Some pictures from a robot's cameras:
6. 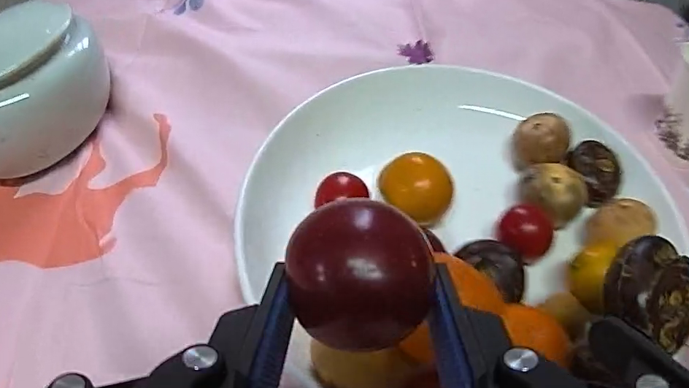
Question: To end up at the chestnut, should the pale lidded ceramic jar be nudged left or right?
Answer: Right.

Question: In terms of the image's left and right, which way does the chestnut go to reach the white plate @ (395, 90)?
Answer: Left.

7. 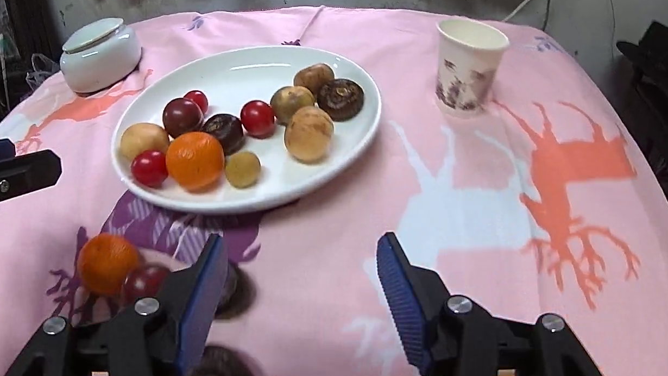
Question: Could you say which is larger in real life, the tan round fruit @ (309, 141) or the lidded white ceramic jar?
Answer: The lidded white ceramic jar.

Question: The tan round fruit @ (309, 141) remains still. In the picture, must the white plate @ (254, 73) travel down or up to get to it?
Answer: Down.

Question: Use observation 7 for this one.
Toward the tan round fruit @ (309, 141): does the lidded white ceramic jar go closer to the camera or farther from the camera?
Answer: Closer.

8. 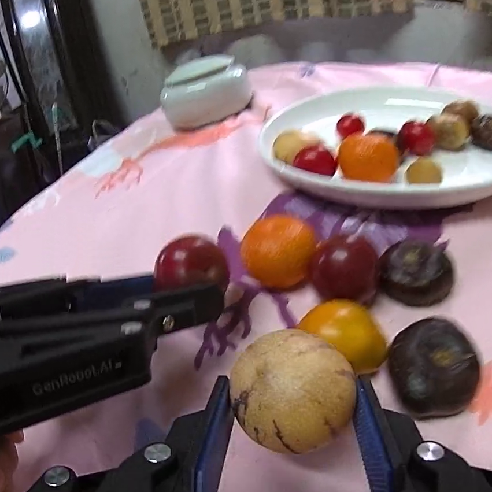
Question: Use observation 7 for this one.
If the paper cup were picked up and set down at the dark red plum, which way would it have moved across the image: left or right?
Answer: Left.

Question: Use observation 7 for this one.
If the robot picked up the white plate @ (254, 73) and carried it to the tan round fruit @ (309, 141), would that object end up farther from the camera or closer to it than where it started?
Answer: Closer.

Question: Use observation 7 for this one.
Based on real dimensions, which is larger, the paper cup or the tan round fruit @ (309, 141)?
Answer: The paper cup.

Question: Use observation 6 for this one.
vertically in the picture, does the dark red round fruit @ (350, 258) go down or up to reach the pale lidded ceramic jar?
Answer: Up.

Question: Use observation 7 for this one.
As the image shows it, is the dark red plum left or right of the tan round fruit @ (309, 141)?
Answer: Left.

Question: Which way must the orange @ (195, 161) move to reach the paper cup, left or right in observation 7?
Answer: Right.

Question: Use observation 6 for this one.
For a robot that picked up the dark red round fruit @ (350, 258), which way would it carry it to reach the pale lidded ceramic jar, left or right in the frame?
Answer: Left.

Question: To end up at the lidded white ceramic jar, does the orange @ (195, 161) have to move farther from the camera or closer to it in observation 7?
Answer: Farther.

